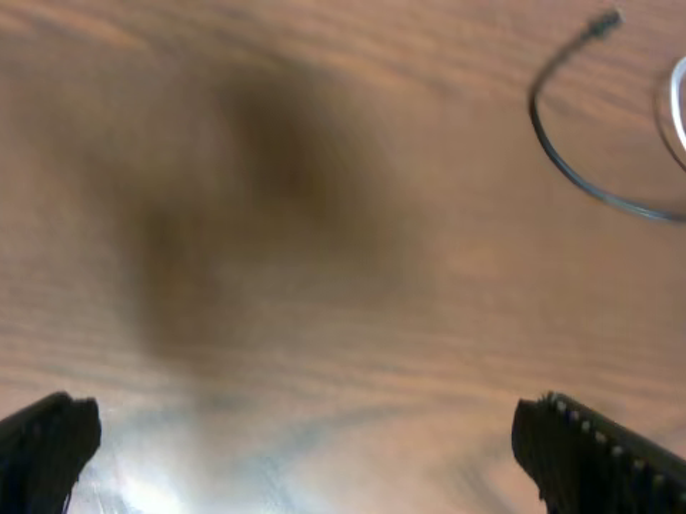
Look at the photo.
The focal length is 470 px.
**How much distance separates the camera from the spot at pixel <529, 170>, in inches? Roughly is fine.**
Approximately 12 inches.

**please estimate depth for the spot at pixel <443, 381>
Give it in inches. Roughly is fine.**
About 10 inches from the camera.

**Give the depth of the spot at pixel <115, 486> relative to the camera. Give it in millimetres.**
The camera is 205 millimetres from the spot at pixel <115, 486>.

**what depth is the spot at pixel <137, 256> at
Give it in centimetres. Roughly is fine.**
Its depth is about 22 centimetres.

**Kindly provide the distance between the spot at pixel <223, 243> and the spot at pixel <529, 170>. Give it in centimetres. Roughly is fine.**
Just about 19 centimetres.

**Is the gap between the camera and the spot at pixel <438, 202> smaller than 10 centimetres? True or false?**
false

